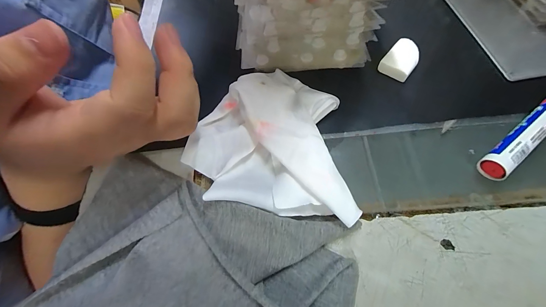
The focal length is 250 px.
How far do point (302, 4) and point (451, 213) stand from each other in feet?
0.569

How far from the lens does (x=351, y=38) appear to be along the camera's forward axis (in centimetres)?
20.6

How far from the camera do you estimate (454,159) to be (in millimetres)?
180

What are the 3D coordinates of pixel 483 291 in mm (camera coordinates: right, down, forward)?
(118, 77, 139)

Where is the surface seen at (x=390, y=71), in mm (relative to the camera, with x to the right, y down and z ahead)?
(100, -69, 212)

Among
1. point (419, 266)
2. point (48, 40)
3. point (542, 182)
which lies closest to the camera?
point (48, 40)

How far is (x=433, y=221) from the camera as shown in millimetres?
159

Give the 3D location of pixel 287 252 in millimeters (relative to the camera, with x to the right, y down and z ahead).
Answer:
(8, 59, 148)

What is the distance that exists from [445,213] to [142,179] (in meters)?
0.208

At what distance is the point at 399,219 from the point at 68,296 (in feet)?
0.674

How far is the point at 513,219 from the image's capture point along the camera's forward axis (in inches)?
6.20

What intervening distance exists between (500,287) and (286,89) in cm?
17.6

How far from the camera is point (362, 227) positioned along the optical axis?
159mm

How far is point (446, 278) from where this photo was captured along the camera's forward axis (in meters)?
0.144

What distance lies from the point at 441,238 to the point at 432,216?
0.047 feet

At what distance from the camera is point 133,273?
13.6cm

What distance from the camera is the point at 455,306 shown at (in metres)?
0.137

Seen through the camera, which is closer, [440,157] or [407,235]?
[407,235]

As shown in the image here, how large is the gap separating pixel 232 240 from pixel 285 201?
0.040m

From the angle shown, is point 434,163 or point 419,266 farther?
point 434,163

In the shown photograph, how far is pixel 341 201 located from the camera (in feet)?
0.501

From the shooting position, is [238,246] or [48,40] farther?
[238,246]

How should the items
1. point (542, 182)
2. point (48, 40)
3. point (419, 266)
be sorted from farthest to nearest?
point (542, 182) > point (419, 266) > point (48, 40)
